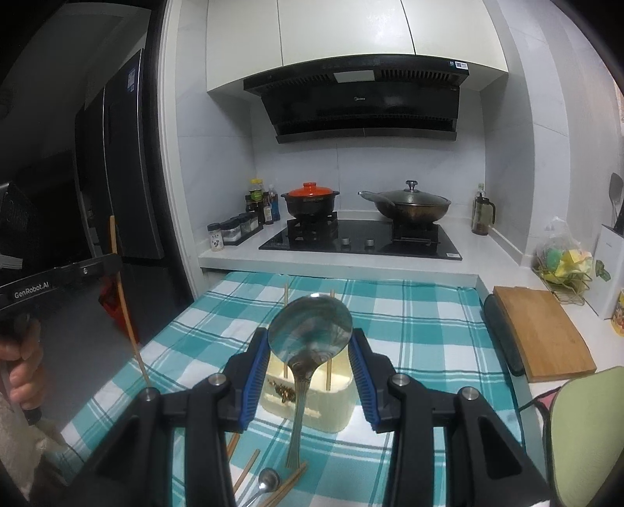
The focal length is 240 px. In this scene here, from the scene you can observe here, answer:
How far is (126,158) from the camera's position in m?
0.769

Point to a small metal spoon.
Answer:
[267,480]

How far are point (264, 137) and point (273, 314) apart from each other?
40.96 inches

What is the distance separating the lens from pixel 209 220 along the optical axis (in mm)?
961

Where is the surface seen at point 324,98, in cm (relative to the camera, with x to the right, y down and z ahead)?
(7.0, -74.0, 83.8)

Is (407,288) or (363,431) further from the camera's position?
(407,288)

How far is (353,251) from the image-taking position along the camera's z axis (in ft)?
2.639

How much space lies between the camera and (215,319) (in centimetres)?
61.3

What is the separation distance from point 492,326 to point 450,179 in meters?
0.837

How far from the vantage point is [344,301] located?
0.644m

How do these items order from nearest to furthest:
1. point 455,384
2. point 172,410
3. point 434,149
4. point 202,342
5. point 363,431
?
1. point 172,410
2. point 363,431
3. point 455,384
4. point 202,342
5. point 434,149

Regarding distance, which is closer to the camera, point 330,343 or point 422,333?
point 330,343

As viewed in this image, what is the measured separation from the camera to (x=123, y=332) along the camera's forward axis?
4.913 feet

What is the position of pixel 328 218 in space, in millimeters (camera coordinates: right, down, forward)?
(88, -221, 1016)

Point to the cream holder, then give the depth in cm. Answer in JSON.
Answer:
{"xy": [339, 413], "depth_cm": 29.0}

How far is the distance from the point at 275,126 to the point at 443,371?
1181 millimetres

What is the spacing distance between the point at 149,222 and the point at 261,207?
579 millimetres

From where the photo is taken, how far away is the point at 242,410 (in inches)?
2.62

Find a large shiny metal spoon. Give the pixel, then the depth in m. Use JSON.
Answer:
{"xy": [310, 332], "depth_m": 0.107}

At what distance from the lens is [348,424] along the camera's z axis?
0.324 metres
